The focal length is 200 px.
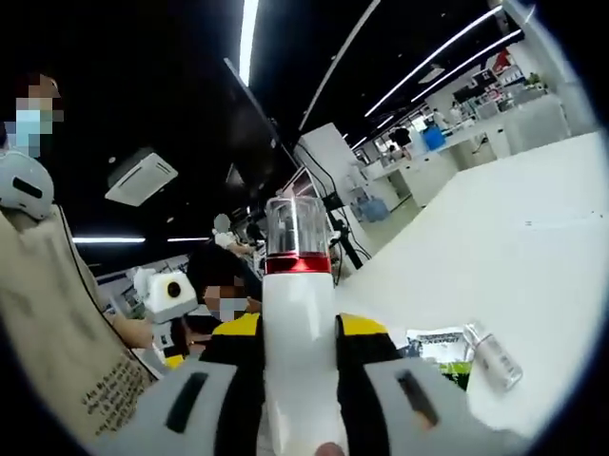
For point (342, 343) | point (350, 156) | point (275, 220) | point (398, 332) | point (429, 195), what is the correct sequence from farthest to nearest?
point (350, 156) → point (429, 195) → point (398, 332) → point (275, 220) → point (342, 343)

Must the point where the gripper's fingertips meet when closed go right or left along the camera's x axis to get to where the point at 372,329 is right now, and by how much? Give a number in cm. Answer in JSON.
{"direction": "right", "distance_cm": 2.4}

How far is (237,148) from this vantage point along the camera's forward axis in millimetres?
776

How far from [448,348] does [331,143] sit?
4.88m

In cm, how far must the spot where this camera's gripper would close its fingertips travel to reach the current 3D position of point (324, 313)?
3.6

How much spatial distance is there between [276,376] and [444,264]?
42.4 cm

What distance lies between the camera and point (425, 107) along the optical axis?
4080 millimetres

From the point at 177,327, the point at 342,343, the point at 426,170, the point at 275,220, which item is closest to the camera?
the point at 342,343

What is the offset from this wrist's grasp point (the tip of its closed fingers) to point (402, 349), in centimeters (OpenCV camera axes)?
(14.1, 13.2, 11.0)

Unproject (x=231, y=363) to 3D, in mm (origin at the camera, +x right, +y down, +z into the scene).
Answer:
(-28, 53, 61)

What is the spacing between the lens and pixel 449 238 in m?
0.42

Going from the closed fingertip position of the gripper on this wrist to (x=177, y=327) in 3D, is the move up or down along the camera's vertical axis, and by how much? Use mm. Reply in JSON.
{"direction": "down", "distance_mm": 81}

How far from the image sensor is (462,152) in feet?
6.71

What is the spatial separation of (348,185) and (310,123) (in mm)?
1803

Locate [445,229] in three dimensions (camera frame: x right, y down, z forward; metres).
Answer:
(0.413, 0.006, 0.472)

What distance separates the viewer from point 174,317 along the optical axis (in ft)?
0.70

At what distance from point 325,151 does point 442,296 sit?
4.63 m

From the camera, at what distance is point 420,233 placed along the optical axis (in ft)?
1.86

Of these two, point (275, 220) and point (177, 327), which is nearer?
point (275, 220)

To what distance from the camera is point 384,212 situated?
3.37 m

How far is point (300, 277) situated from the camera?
9.6cm

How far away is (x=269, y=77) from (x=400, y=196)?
3162 millimetres

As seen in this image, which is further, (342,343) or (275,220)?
(275,220)

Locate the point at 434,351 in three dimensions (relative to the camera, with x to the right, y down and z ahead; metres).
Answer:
(0.185, 0.174, 0.195)

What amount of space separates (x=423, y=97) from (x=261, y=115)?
6.00m

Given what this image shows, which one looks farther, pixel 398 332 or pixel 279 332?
pixel 398 332

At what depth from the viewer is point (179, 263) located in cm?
504.0
